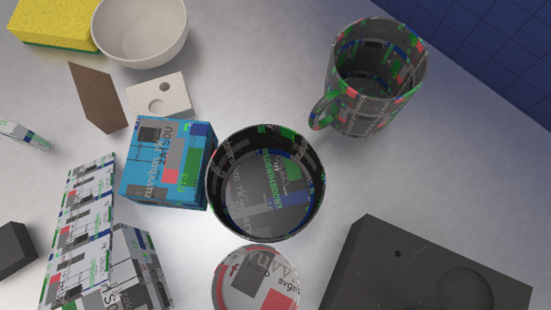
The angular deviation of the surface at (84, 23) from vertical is 90 degrees.
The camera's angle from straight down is 18 degrees.
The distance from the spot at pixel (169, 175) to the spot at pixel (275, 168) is 0.113 m.
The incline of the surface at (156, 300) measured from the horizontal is 90 degrees.
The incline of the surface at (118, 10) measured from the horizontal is 65 degrees.
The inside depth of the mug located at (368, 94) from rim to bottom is 0.098 m.
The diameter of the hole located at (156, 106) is 0.018 m.
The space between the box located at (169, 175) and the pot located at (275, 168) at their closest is 0.009 m.
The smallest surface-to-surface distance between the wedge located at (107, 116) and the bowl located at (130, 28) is 0.022 m.
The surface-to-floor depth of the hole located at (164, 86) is 0.017 m.
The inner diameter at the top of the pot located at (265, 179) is 0.105 m.
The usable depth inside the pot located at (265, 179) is 0.063 m.
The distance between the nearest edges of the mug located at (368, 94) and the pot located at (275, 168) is 0.020 m.
